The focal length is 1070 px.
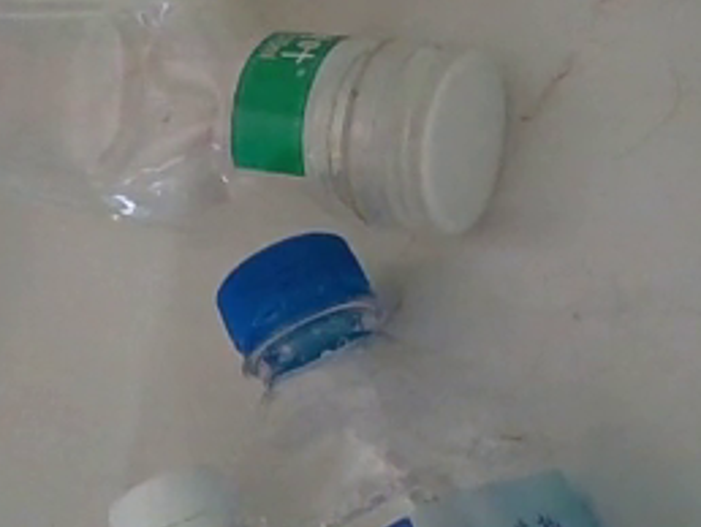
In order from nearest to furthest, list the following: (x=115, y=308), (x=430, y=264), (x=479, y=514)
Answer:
(x=479, y=514) → (x=430, y=264) → (x=115, y=308)

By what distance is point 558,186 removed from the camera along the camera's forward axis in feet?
0.766

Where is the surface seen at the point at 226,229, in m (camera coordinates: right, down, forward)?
(-0.034, -0.009, 0.286)

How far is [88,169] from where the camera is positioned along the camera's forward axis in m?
0.245

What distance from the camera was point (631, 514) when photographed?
0.221 meters

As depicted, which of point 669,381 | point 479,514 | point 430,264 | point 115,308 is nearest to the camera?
point 479,514

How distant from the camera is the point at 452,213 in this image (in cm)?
22.1

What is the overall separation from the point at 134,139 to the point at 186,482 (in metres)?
0.078

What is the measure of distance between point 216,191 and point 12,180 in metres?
0.060

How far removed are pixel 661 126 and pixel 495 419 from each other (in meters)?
0.068

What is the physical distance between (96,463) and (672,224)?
177 millimetres

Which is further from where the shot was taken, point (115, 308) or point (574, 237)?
point (115, 308)

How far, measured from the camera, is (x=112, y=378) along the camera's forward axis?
308 millimetres

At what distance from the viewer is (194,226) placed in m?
0.292

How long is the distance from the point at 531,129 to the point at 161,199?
84 millimetres

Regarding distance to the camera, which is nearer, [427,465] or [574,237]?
[427,465]

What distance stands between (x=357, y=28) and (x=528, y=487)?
0.121 meters

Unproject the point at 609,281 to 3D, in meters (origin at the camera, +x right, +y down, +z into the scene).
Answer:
(0.052, 0.003, 0.226)

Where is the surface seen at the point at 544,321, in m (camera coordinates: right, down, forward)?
(0.040, 0.012, 0.234)

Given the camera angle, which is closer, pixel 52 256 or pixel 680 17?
pixel 680 17

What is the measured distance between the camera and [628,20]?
22.6cm

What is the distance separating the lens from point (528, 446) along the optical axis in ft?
0.687

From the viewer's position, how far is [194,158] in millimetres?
236
